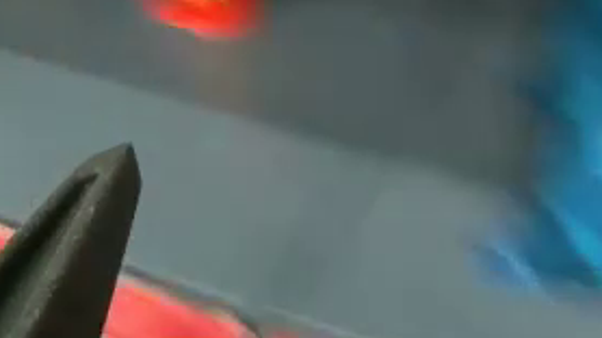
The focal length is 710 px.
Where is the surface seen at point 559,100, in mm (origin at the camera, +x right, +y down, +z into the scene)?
(116, -30, 312)

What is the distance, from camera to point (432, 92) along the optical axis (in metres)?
0.45

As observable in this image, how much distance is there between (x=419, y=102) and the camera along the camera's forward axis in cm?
44.1

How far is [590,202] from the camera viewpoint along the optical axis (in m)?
0.29

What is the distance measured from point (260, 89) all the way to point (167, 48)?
8.6cm

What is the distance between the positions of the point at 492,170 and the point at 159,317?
19.4 centimetres

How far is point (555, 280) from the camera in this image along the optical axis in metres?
0.34

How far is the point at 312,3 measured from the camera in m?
0.53

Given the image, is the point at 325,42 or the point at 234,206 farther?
the point at 325,42

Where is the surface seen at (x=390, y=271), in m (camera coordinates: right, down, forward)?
(0.046, 0.051, 0.351)

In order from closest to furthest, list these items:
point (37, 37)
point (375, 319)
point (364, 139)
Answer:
point (375, 319)
point (364, 139)
point (37, 37)

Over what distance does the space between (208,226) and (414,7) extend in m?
0.23

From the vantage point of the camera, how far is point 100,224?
0.355ft

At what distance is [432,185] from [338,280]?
80mm

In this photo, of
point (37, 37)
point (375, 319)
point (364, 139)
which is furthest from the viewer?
point (37, 37)

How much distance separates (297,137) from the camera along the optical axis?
1.407 ft

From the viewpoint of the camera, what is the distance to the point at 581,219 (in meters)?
0.30

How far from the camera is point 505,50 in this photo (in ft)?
1.54

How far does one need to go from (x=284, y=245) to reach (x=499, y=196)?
11.8 centimetres

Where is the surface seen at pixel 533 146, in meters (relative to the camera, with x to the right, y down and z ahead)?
(0.135, -0.013, 0.403)

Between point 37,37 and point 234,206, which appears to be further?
point 37,37

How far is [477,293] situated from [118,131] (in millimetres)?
241

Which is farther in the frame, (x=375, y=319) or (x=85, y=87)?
(x=85, y=87)
